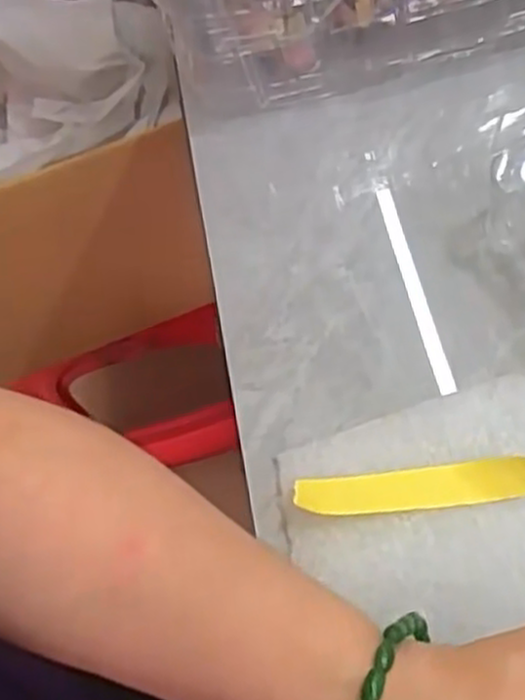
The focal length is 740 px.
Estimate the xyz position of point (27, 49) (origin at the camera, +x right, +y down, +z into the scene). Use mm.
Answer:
(-197, -252, 616)

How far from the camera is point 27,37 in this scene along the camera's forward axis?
0.617 meters

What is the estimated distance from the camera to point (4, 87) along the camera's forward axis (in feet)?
2.310

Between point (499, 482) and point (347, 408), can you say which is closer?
point (499, 482)

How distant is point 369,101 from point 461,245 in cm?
10.1

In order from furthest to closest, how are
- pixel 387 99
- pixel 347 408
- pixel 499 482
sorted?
pixel 387 99
pixel 347 408
pixel 499 482

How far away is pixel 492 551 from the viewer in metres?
0.287

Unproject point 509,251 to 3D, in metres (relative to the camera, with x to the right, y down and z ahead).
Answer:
(0.114, -0.044, 0.327)

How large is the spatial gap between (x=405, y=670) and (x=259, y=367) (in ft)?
0.449

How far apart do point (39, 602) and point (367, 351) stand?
14.9 centimetres

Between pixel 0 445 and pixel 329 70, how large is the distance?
23.3 centimetres

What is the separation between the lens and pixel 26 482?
0.914 ft

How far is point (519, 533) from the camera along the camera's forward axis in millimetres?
287

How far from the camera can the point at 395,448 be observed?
12.10 inches

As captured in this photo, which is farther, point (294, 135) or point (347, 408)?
point (294, 135)

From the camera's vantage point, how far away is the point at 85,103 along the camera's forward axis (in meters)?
0.637

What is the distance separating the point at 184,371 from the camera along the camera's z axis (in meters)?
0.854

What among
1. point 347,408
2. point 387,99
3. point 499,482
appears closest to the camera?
point 499,482

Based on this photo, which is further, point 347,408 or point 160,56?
point 160,56

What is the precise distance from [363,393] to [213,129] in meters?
0.167

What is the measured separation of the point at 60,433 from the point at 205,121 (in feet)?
0.593

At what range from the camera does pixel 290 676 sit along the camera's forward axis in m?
0.245

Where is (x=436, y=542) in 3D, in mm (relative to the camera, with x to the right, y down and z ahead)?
(67, 71, 293)
